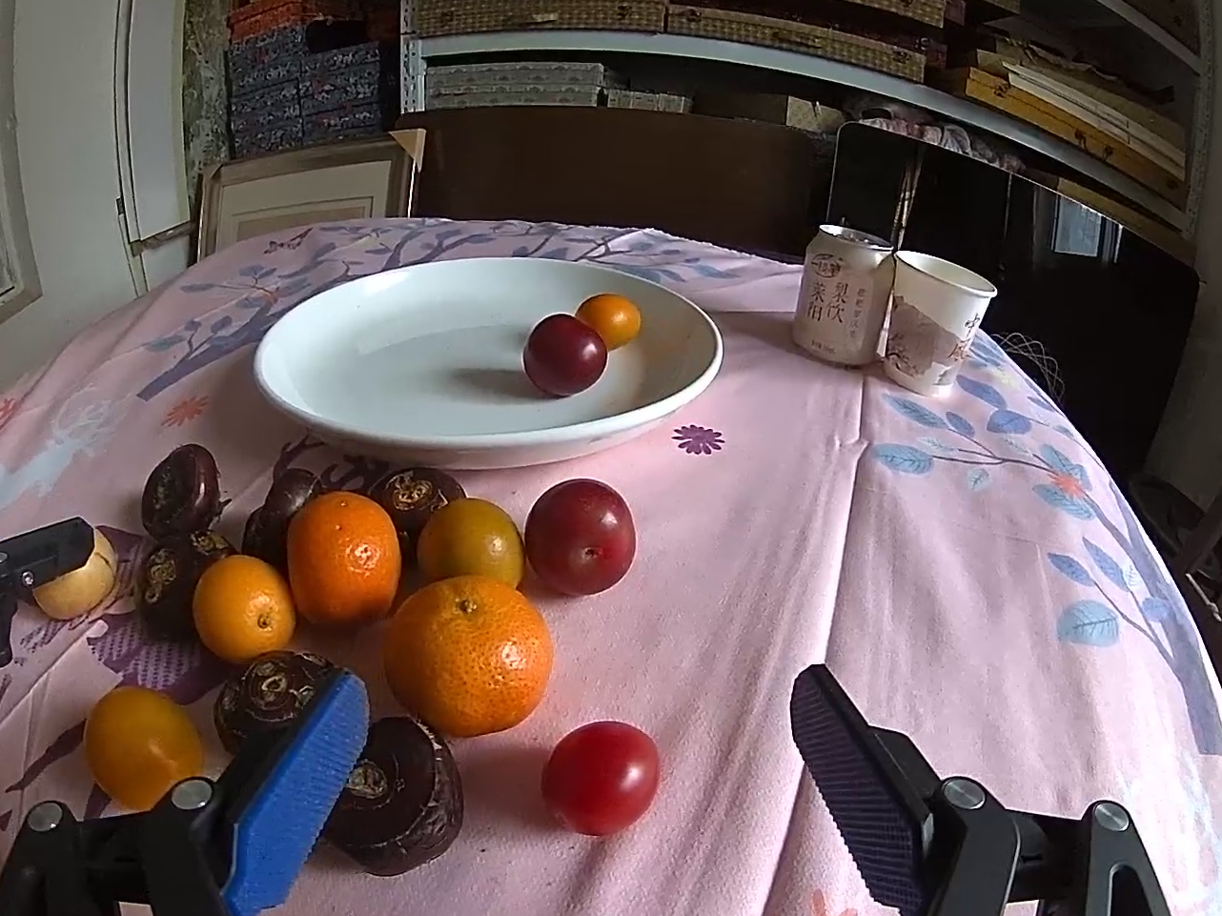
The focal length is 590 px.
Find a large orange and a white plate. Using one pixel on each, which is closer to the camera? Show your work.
Large orange: pixel (463, 649), depth ≈ 14.2 cm
White plate: pixel (399, 365), depth ≈ 32.6 cm
Compare the depths: 14.2 < 32.6
Answer: large orange
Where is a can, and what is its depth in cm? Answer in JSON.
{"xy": [850, 267], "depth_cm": 32.9}
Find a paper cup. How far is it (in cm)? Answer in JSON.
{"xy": [940, 301], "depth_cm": 29.7}
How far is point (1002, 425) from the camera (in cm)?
30.4
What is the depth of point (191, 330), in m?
0.391
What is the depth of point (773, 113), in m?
0.964
